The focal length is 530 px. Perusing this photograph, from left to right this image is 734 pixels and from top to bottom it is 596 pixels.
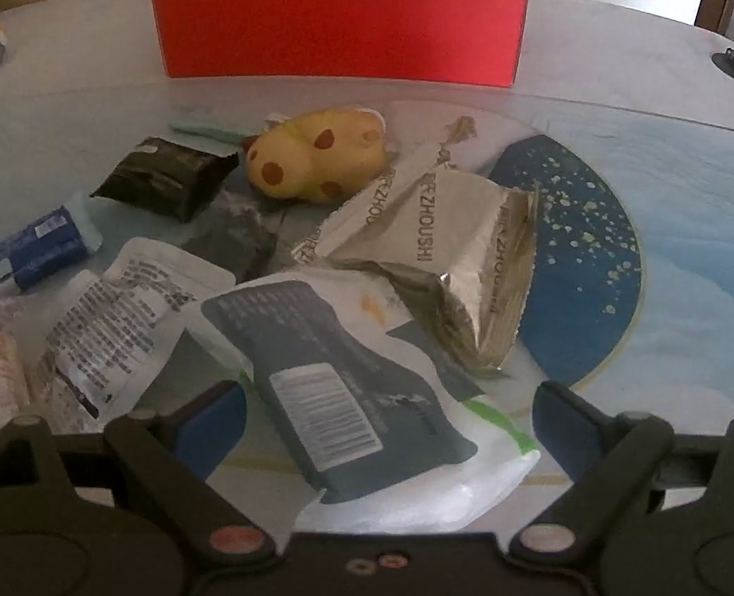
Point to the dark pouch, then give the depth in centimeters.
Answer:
(334, 389), 13.9 centimeters

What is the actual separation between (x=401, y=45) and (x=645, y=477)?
34.3cm

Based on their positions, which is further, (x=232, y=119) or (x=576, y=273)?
(x=232, y=119)

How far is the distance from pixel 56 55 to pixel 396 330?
19.40 inches

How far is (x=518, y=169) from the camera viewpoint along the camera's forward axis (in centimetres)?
29.9

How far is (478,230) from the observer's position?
0.21 metres

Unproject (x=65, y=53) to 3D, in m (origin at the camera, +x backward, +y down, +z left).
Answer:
(-0.436, -0.246, 0.317)

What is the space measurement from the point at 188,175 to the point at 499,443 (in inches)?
7.92

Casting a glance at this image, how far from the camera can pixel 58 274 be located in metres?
0.24

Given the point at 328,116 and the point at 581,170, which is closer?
the point at 328,116

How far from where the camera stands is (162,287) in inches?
8.19

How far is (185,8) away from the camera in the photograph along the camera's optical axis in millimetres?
326

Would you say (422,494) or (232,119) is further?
(232,119)

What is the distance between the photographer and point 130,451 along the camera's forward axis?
7.8 centimetres

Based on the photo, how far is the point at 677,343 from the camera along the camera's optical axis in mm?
218

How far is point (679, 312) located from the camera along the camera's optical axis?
0.23 m

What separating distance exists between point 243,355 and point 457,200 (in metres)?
0.11

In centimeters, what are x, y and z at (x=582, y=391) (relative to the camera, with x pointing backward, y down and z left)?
(-20.5, 4.0, -9.0)
